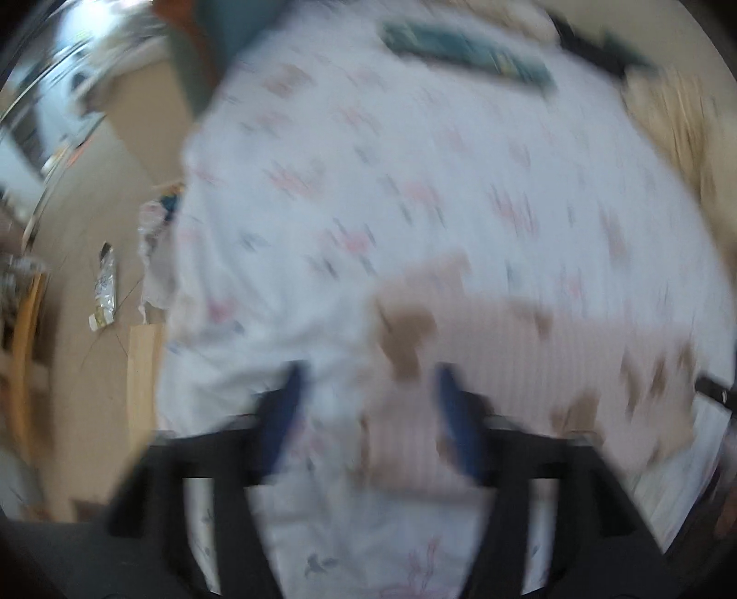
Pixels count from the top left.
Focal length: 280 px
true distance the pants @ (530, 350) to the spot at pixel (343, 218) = 6.3 inches
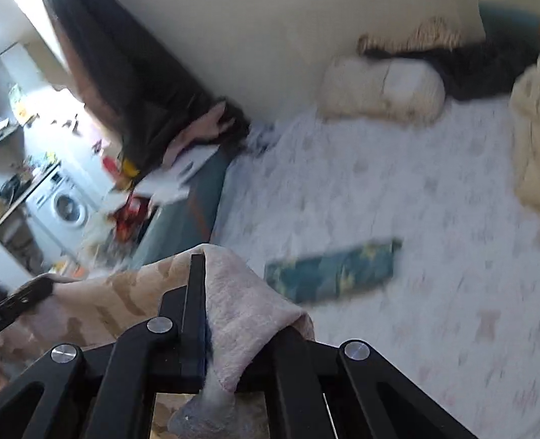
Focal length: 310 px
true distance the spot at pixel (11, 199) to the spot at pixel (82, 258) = 73.6 inches
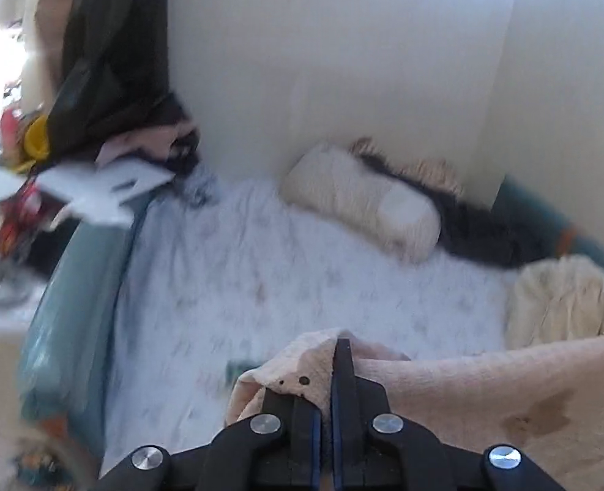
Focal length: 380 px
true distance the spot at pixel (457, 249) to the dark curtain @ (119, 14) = 49.0 inches
